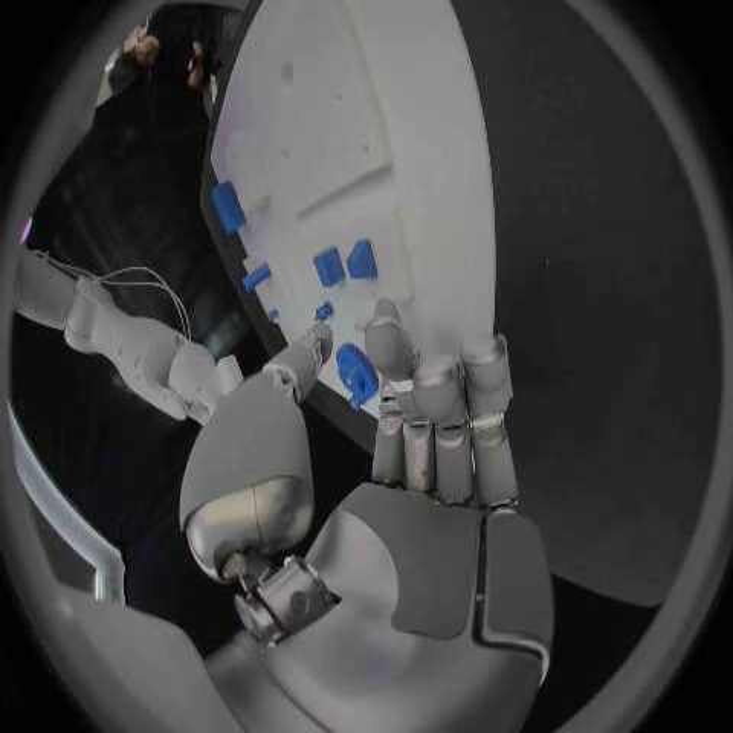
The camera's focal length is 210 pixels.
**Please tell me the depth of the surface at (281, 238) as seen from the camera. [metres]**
It's roughly 0.204 metres from the lens.

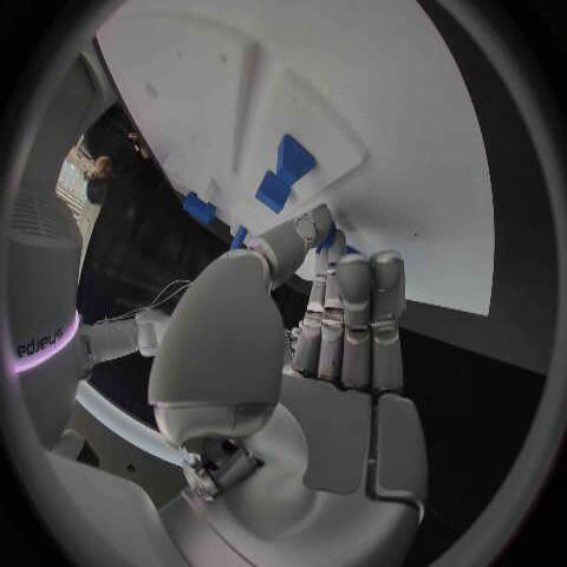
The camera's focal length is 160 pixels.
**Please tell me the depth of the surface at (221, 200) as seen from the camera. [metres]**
It's roughly 0.228 metres from the lens.

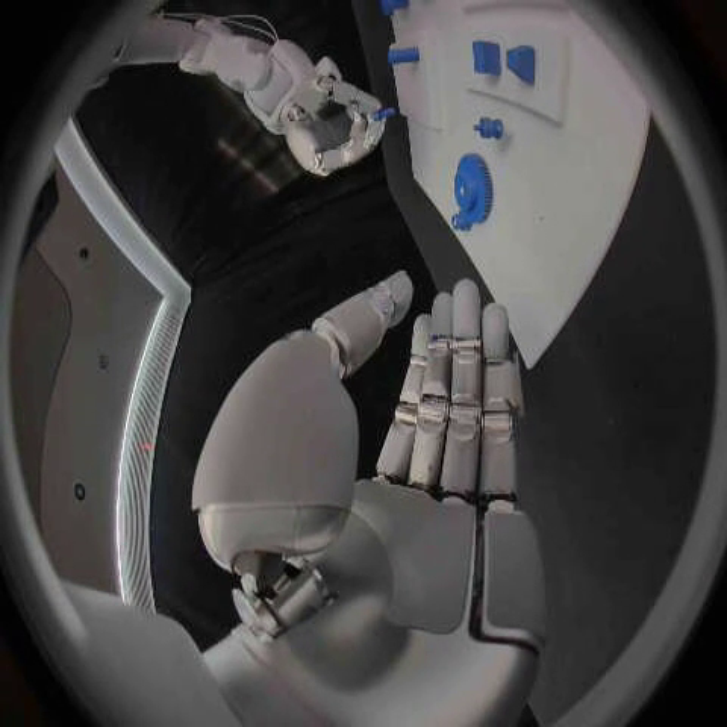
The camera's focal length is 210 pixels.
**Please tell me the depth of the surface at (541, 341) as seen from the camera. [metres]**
It's roughly 0.145 metres from the lens.

